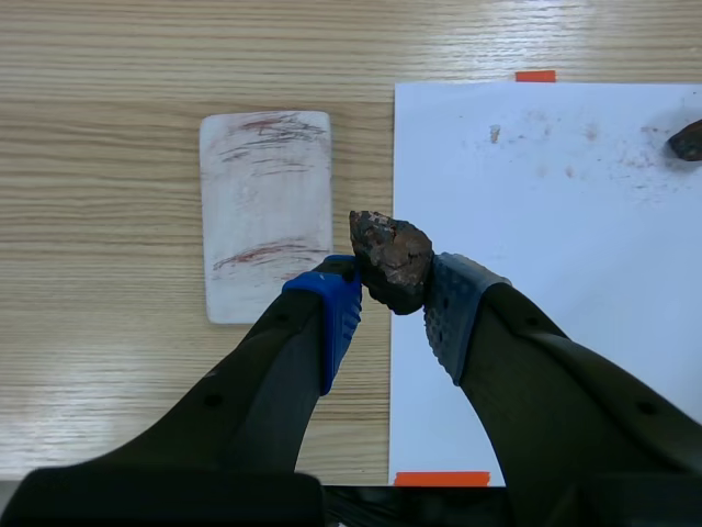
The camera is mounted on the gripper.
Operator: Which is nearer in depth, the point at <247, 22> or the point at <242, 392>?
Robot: Pretty sure it's the point at <242, 392>.
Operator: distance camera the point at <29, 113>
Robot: I'd estimate 0.219 m.
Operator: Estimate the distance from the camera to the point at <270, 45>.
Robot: I'd estimate 0.214 m.
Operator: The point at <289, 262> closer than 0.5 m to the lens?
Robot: yes
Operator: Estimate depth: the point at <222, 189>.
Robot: About 0.212 m.
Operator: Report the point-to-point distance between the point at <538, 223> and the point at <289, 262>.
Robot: About 0.127 m.
